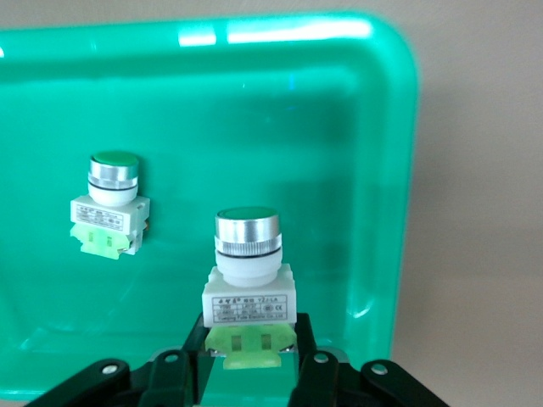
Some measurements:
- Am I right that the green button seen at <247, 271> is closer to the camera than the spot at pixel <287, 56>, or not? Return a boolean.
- True
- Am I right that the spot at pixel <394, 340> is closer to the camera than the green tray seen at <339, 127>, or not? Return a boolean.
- False
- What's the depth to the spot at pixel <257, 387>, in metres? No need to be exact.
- ~0.25 m
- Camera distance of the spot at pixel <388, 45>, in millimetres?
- ~152 mm
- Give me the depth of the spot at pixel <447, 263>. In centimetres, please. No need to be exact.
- ~22 cm
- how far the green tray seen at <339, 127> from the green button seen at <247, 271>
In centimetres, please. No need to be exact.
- ~11 cm
